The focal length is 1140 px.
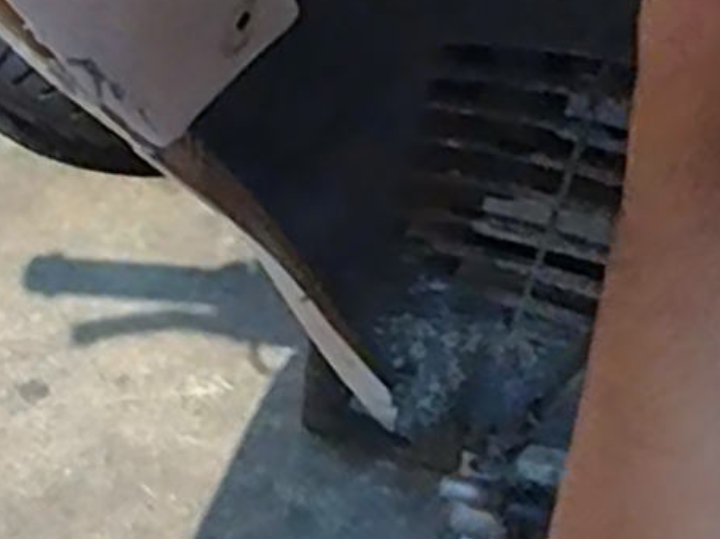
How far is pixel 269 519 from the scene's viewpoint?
948 mm

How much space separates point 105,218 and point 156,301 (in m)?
0.137

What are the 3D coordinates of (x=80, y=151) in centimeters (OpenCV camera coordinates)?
(-30.4, -12.8, 122.7)

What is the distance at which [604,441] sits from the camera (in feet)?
0.950

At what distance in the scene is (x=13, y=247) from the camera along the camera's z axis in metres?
1.143

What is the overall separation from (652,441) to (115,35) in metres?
0.212

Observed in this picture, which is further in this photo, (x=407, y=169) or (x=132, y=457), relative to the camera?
(x=132, y=457)

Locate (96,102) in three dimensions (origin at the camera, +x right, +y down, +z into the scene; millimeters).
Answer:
(-89, -56, 381)

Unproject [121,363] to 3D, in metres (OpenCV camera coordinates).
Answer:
(-0.225, 0.088, 1.057)

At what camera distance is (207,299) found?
3.668ft

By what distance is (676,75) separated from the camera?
0.956 feet

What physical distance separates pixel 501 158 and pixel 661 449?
35.7 centimetres

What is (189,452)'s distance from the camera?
99.1cm

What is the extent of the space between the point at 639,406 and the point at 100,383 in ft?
2.680

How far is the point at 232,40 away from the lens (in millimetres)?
468

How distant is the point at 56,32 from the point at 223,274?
0.819 metres

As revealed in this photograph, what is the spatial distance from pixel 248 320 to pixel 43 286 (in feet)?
0.689

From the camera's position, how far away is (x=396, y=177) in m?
0.615

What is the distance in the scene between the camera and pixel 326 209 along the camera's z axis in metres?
0.614
